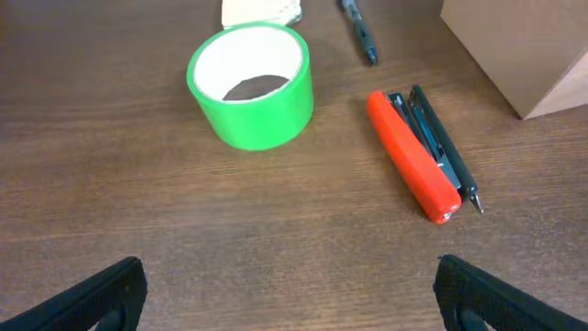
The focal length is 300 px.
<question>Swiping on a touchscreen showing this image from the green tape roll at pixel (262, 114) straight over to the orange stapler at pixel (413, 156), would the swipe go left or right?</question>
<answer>Right.</answer>
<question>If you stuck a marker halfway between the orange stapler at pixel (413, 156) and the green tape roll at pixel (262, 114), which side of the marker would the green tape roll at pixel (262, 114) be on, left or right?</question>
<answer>Left.</answer>
